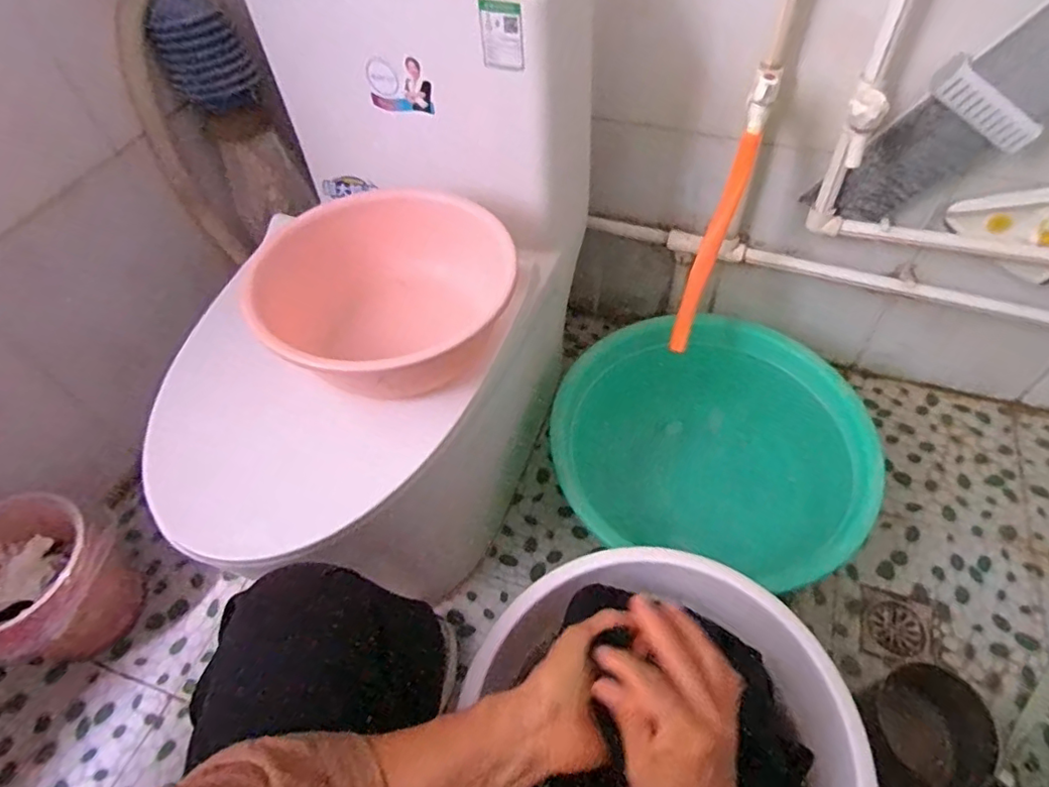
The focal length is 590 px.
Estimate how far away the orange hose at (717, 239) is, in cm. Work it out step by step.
Edge pixels: (755, 131), (672, 352)
Actual size ≈ 33.4 cm
Size in pixels = √((755 - 672)² + (352 - 131)²) = 236 px
Depth = focal length · actual size / size in pixels = 590 · 33.4 / 236 = 83.5 cm
